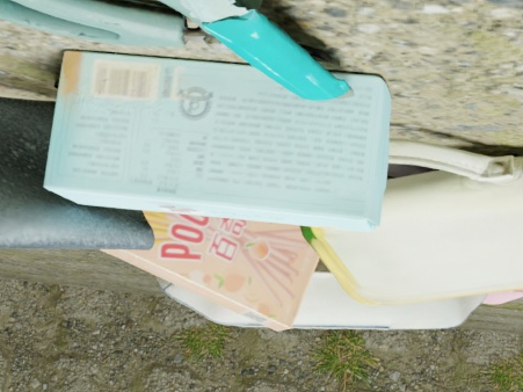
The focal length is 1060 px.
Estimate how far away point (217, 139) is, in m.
0.53
